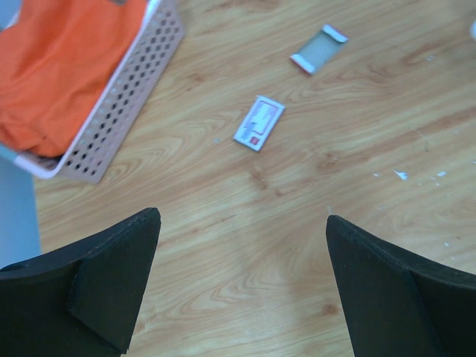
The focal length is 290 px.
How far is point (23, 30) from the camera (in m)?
0.38
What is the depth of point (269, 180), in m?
0.37
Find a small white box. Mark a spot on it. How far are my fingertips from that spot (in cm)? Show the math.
Where the fingertips would meet: at (241, 217), depth ~ 14.9 cm
Small white box: at (262, 118), depth ~ 37.4 cm
Forward = object depth - fingertip depth = 37.4 - 14.9 = 22.5 cm
Right of the fingertips ~ 2.6 cm
Down from the fingertips ~ -9.9 cm
Straight-line distance = sqrt(forward**2 + right**2 + down**2) = sqrt(22.5**2 + 2.6**2 + (-9.9)**2) = 24.7 cm
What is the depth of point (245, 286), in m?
0.34
